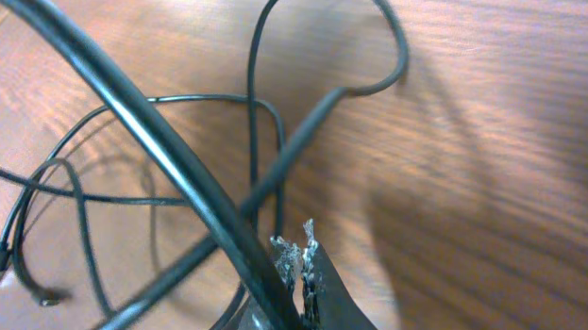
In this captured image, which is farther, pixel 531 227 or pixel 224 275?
pixel 224 275

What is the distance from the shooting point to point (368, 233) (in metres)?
0.15

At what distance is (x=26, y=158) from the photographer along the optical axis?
1.000 feet

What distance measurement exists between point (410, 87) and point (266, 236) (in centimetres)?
11.4

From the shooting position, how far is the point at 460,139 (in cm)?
14.8

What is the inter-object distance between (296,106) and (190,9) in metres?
0.18

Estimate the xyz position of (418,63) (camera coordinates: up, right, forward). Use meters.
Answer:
(0.058, 0.071, 0.173)

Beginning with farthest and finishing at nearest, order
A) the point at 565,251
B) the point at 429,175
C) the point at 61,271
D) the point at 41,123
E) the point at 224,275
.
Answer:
the point at 41,123, the point at 61,271, the point at 224,275, the point at 429,175, the point at 565,251

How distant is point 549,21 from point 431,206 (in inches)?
4.47

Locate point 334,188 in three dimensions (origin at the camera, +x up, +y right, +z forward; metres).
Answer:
(-0.012, 0.022, 0.163)

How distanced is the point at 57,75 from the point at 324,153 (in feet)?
1.19

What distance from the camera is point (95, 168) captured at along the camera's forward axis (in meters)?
0.25

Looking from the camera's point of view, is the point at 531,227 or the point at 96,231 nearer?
the point at 531,227

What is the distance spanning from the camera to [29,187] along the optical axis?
11.04 inches

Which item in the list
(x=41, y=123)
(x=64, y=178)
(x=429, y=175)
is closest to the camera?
(x=429, y=175)

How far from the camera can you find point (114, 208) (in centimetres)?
22.3

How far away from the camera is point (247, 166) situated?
0.19 metres

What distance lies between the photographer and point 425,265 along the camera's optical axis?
0.13m

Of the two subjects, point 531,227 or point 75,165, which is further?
point 75,165

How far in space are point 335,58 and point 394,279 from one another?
0.14m

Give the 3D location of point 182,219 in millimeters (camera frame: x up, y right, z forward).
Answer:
(-34, -71, 194)

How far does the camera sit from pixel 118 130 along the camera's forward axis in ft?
0.86
